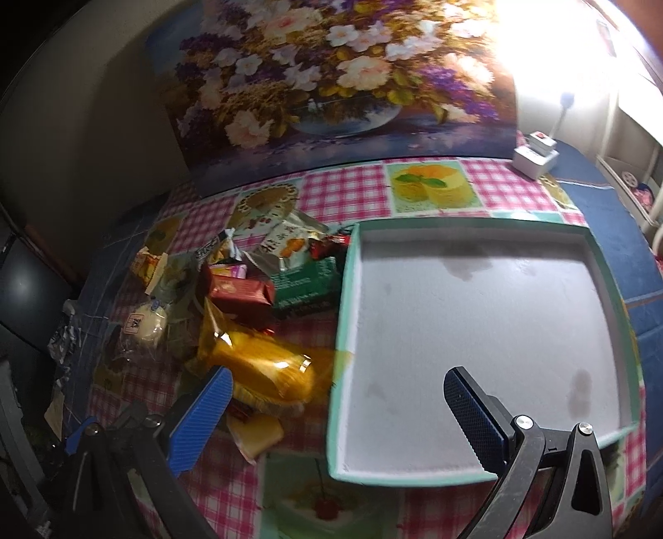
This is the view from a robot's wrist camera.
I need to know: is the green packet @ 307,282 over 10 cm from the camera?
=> yes
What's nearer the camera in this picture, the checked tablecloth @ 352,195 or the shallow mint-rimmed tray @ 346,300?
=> The shallow mint-rimmed tray is nearer.
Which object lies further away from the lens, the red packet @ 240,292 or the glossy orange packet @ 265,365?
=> The red packet lies farther out.
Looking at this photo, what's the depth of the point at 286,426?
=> 19.5 cm or so.
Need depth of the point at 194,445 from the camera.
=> I'd say 6.9 cm.
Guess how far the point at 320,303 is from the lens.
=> Its depth is about 23.3 cm.
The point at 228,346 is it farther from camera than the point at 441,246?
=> no
